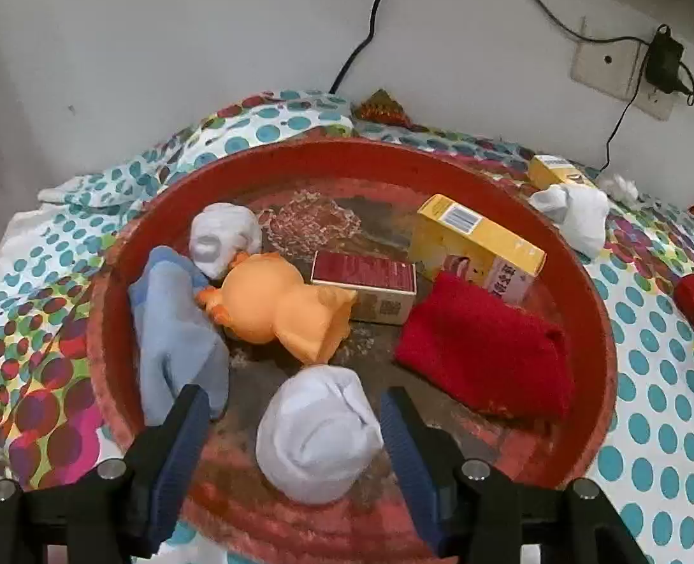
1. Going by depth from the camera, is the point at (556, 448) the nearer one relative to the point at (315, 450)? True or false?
false
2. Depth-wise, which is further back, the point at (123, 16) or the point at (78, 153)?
the point at (78, 153)
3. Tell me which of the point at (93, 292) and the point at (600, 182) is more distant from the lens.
the point at (600, 182)
